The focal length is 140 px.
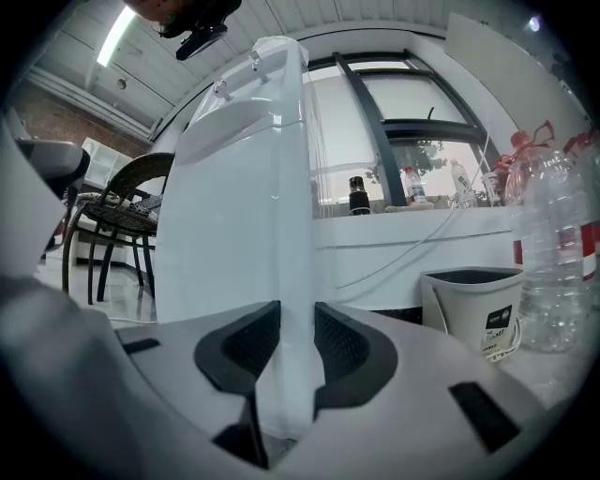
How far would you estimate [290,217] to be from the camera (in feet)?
0.38

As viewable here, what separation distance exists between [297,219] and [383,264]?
1.186 ft

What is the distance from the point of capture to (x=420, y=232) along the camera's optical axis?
0.34 metres

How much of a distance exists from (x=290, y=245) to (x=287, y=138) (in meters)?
0.10

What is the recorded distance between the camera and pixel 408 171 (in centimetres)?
47.2

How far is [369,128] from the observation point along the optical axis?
714mm

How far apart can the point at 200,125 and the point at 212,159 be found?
0.239ft

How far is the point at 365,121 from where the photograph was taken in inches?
29.74

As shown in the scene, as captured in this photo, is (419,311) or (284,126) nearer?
(284,126)

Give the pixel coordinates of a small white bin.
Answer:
[469, 305]

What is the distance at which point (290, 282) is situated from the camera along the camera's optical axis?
0.11m

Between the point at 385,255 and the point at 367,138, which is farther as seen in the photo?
the point at 367,138

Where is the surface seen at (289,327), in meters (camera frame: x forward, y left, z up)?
(0.109, 0.010, -0.079)

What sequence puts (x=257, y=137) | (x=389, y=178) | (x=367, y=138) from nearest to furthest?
(x=257, y=137) < (x=389, y=178) < (x=367, y=138)

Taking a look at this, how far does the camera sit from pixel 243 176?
0.14m

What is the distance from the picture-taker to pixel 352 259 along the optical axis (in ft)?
1.31

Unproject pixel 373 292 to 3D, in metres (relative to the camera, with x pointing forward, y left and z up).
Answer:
(0.364, -0.209, -0.164)

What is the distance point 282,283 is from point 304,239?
4.1 cm
